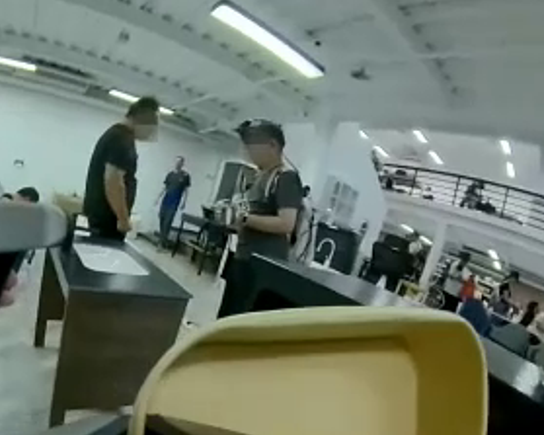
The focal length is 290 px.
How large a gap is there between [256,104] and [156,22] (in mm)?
2189

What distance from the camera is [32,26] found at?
2.68 m

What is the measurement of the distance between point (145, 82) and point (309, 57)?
286.0cm

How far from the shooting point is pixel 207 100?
490.3 cm

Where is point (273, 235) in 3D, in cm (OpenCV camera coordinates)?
(1.2, 9.5, 168.8)

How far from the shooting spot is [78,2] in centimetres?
215.9

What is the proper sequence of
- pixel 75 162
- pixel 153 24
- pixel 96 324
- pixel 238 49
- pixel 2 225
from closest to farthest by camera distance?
pixel 2 225, pixel 96 324, pixel 153 24, pixel 238 49, pixel 75 162

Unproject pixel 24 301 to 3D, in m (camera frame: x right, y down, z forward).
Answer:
(-1.957, 0.644, 1.735)

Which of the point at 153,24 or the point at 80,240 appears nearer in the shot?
the point at 80,240

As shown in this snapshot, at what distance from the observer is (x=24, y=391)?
944 mm

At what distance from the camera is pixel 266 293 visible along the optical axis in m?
0.39

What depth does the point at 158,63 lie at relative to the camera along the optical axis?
3.85 metres

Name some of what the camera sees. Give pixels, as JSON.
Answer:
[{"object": "container", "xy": [344, 400]}]

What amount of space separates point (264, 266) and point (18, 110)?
6109 mm

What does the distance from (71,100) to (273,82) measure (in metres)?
3.76

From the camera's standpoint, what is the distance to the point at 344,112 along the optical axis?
3.93m

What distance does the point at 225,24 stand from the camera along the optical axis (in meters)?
2.82

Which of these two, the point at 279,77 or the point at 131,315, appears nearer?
the point at 131,315
